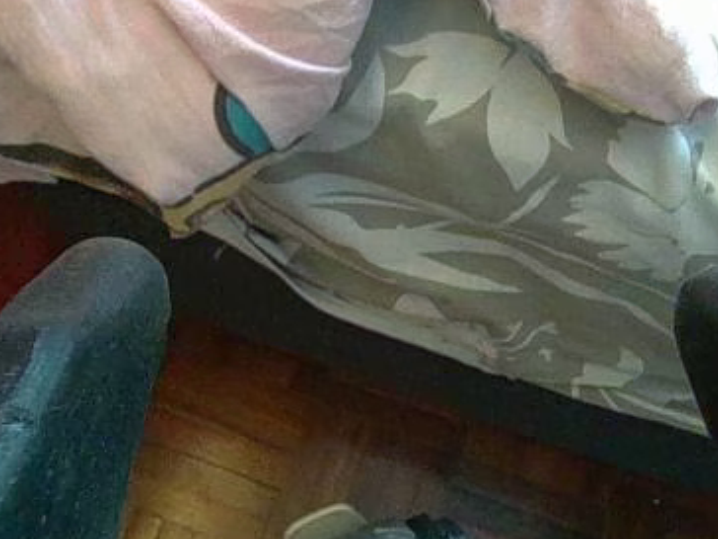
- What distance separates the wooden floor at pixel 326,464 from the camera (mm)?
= 658
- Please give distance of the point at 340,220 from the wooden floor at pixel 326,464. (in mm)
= 343
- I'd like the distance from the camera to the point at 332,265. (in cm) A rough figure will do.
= 41
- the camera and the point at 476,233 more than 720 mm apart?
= no
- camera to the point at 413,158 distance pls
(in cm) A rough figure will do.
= 32
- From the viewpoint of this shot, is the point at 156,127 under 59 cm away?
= yes
